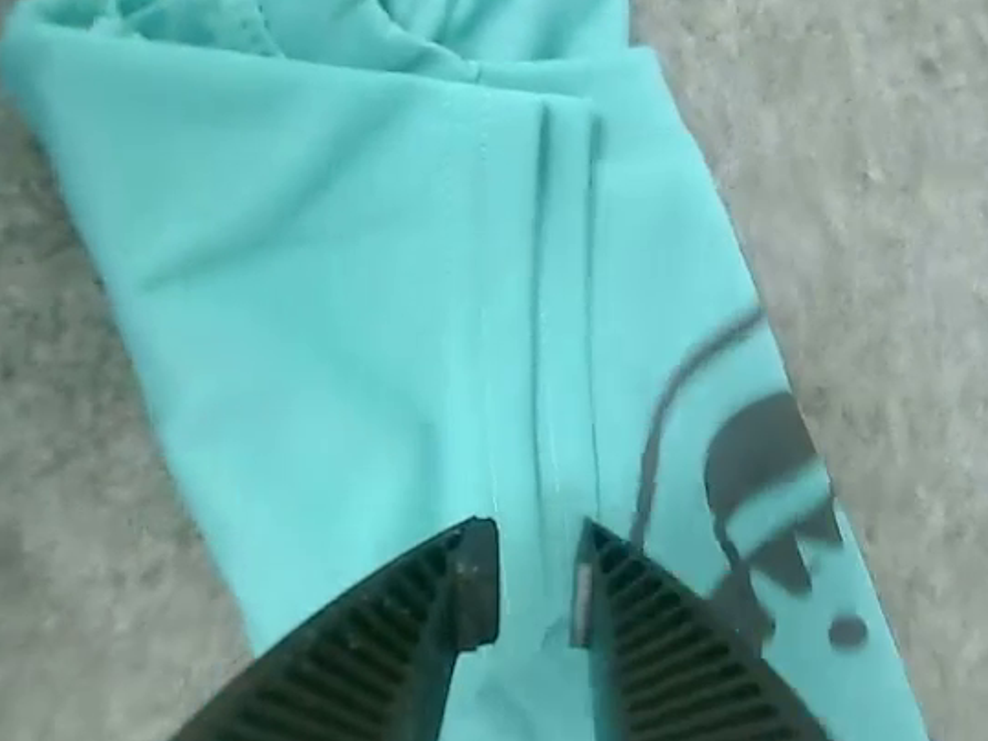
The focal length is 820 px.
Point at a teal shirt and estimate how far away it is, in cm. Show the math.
Pixel: (406, 230)
Opposite edges: (205, 538), (755, 301)
Apparent size = √((755 - 205)² + (538 - 301)²) = 599 px
Physical size ≈ 11.8 cm
Depth = focal length × physical size / apparent size = 820 × 11.8 / 599 = 16.2 cm
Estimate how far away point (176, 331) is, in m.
0.148
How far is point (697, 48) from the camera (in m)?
0.185
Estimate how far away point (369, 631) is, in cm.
10.2
